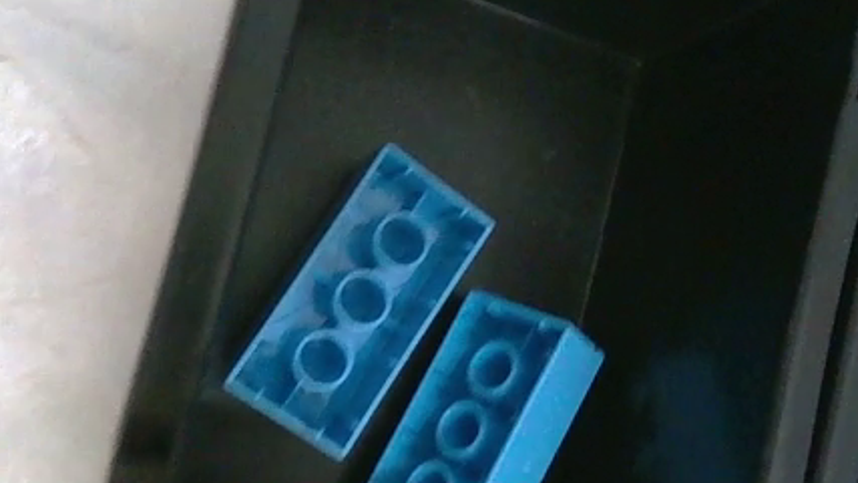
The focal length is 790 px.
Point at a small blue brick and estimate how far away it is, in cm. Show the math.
Location: (318, 369)
Opposite edges: (281, 424), (441, 184)
Apparent size = √((441 − 281)² + (424 − 184)²) = 288 px
Real size ≈ 6.3 cm
Distance from the camera = focal length × real size / apparent size = 790 × 6.3 / 288 = 17.3 cm
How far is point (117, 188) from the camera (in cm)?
18.6
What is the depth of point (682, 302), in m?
0.18
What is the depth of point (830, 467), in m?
0.14
